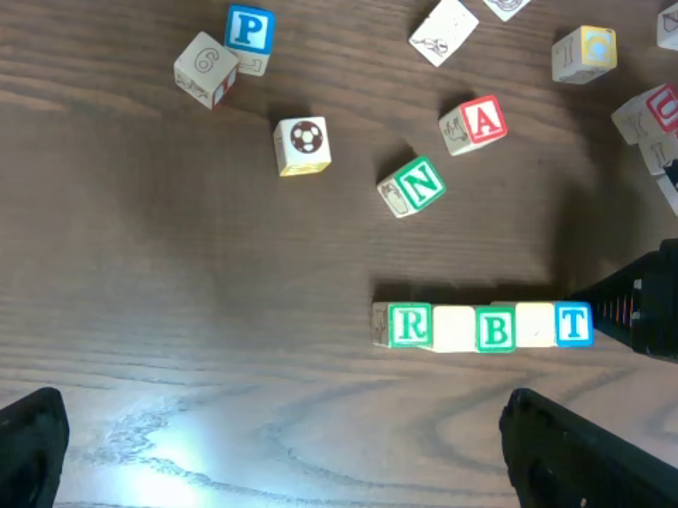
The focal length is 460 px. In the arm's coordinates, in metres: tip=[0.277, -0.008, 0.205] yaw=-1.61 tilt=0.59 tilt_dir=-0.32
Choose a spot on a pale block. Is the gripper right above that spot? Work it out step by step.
Pale block: at (300, 134)
Spot straight below the gripper: (218, 338)
Gap right in the picture ~ 0.046 m
Gap up in the picture ~ 0.132 m
Picture right, in the arm's axes = (cos(yaw), sin(yaw)) = (cos(-1.61), sin(-1.61)) = (-0.039, -0.999)
Picture up, in the arm's axes = (-sin(yaw), cos(yaw)) = (0.999, -0.039)
Move = gap right * picture right + gap up * picture up = 0.046 * (-0.039, -0.999) + 0.132 * (0.999, -0.039) = (0.130, -0.051) m
Target = tip + move = (0.277, -0.008) + (0.130, -0.051) = (0.407, -0.059) m
Distance to move = sqrt(0.130**2 + (-0.051)**2) = 0.140 m
Lined up (within 0.02 m)? 0.140 >= 0.02, so no
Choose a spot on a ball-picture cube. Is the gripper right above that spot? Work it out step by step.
Ball-picture cube: at (585, 55)
Spot straight below the gripper: (218, 338)
Gap right in the picture ~ 0.260 m
Gap up in the picture ~ 0.209 m
Picture right, in the arm's axes = (cos(yaw), sin(yaw)) = (cos(-1.61), sin(-1.61)) = (-0.039, -0.999)
Picture up, in the arm's axes = (-sin(yaw), cos(yaw)) = (0.999, -0.039)
Move = gap right * picture right + gap up * picture up = 0.260 * (-0.039, -0.999) + 0.209 * (0.999, -0.039) = (0.199, -0.268) m
Target = tip + move = (0.277, -0.008) + (0.199, -0.268) = (0.476, -0.276) m
Distance to move = sqrt(0.199**2 + (-0.268)**2) = 0.334 m
Lined up (within 0.02 m)? 0.334 >= 0.02, so no
